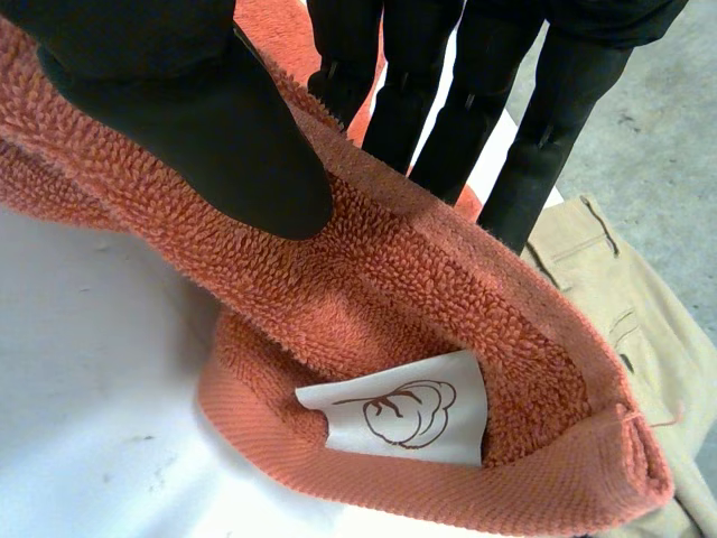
[INFO] pixel x=145, y=307 depth: 14.7 cm.
[INFO] Euclidean pixel x=707, y=272–pixel x=50, y=429: 66.8 cm.
[INFO] depth of pixel x=469, y=123: 13.8 cm.
[INFO] d(pixel x=469, y=123, pixel x=659, y=83): 49.3 cm.
[INFO] measured distance pixel x=67, y=284 to pixel x=690, y=386: 38.9 cm.
[INFO] deeper of pixel x=690, y=386 and pixel x=50, y=429: Pixel x=690, y=386.
[INFO] more distant of pixel x=67, y=284 / pixel x=707, y=272: Pixel x=707, y=272.
